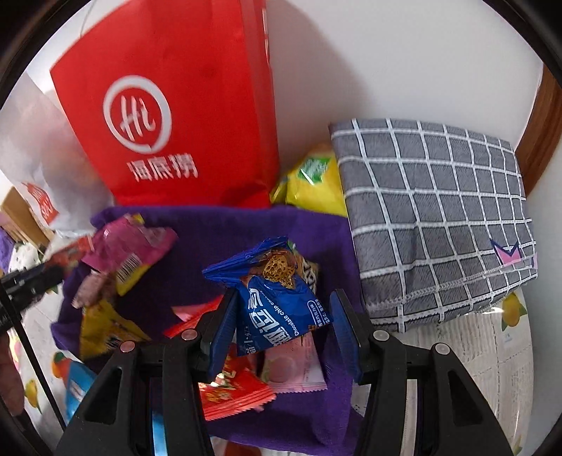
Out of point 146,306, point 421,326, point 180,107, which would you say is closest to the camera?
point 180,107

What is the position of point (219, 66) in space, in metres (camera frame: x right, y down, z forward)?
(-0.048, -0.124, 0.113)

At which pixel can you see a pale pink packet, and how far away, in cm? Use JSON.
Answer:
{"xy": [292, 365], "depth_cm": 14.0}

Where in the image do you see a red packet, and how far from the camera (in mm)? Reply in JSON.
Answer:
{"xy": [232, 393], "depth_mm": 97}

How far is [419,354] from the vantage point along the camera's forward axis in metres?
0.06

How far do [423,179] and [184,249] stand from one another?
0.938 feet

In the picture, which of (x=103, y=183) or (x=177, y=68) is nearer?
(x=177, y=68)

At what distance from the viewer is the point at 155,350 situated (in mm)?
64

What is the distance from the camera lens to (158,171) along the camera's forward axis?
0.20 m

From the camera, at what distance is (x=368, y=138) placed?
0.21m

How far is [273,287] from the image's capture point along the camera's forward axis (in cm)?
10.7

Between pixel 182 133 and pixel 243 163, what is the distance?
0.211 feet

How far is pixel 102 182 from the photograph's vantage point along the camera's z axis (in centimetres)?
23.1

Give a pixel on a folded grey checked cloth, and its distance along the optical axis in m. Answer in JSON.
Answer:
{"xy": [439, 217], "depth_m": 0.192}

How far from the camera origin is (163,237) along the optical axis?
22.6 cm

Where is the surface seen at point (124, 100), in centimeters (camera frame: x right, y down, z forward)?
(-14.2, -12.3, 12.1)

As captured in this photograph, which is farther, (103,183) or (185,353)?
(103,183)

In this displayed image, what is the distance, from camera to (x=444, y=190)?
0.658 feet

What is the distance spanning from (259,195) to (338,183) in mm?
85

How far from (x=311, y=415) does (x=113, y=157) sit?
12.42 inches

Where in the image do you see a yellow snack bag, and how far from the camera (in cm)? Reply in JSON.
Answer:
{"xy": [316, 182], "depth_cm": 22.3}
